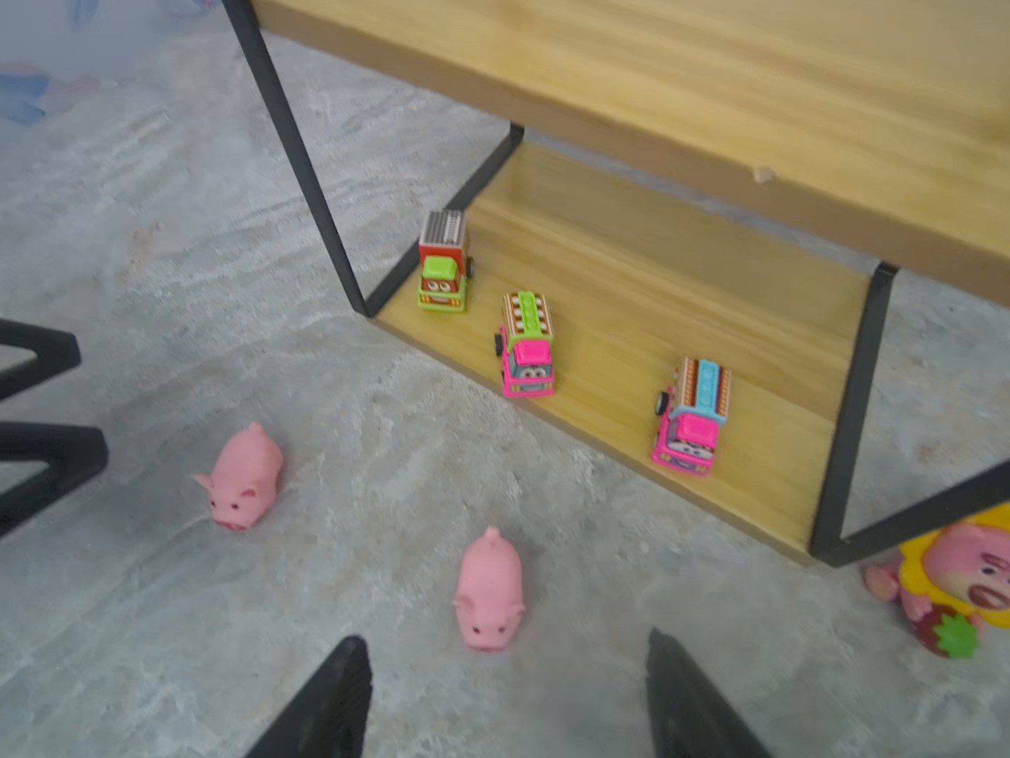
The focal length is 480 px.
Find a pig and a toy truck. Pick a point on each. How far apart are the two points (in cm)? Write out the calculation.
Pig: at (243, 483), depth ≈ 23.9 cm
Toy truck: at (692, 403), depth ≈ 23.7 cm
Offset across the image ≈ 22.6 cm
Depth offset = 23.9 − 23.7 = 0.2 cm
Straight-line distance = √(offset across the image² + depth offset²) = √(22.6² + 0.2²) = 22.6 cm
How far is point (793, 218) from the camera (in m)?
0.122
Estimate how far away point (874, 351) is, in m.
0.290
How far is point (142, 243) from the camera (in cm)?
35.3
